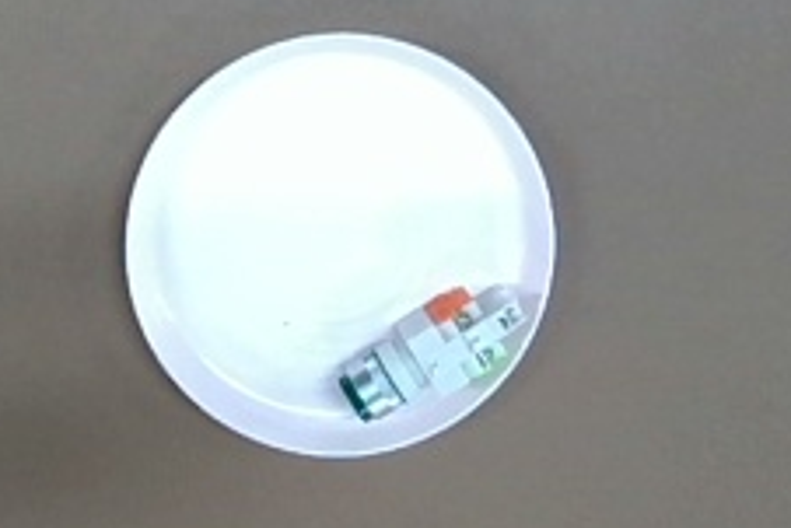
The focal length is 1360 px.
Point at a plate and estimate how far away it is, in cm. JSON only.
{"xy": [334, 183], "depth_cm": 59.3}
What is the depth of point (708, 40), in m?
0.585
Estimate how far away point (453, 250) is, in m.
0.596
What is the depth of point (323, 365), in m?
0.604
